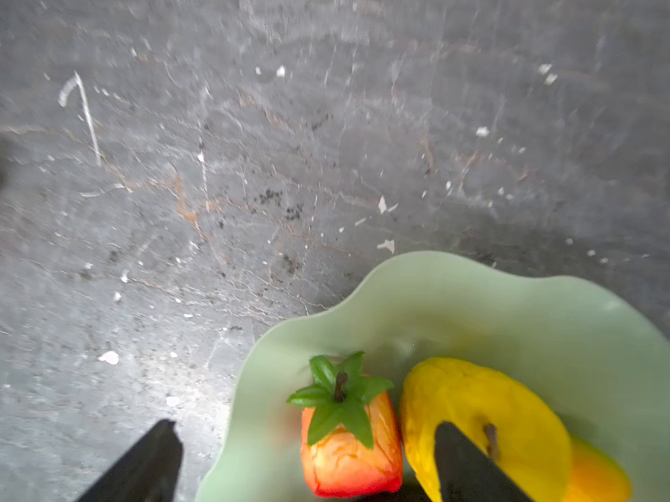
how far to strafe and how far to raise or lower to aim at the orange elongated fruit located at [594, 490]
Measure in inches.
Right: 4.4 in, down: 1.9 in.
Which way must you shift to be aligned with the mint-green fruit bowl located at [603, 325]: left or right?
Right.
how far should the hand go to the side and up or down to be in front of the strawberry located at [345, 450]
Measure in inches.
Right: 0.5 in, down: 1.7 in.
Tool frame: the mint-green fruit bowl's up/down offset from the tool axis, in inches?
Up: 0.3 in.
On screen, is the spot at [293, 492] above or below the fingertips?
Below.
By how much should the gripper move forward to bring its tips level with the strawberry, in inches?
0.9 in.
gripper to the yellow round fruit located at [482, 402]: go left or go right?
Right.
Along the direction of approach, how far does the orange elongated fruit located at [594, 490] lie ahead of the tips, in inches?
0.5 in.
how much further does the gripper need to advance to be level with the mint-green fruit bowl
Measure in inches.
1.6 in.
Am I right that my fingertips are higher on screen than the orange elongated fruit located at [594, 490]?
Yes.
